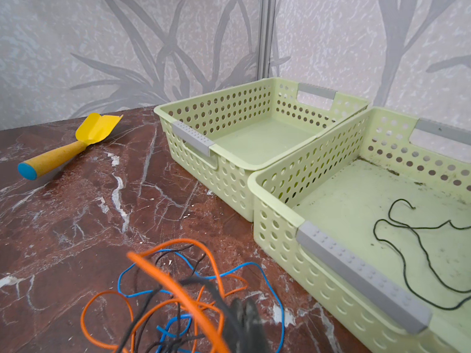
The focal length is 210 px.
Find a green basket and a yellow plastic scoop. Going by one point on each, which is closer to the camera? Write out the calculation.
Green basket: pixel (323, 194), depth ≈ 30.0 cm
Yellow plastic scoop: pixel (99, 125), depth ≈ 42.3 cm
Depths: 30.0 < 42.3
Closer: green basket
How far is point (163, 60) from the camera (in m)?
0.564
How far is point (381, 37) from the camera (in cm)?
40.9
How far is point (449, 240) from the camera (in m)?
0.244
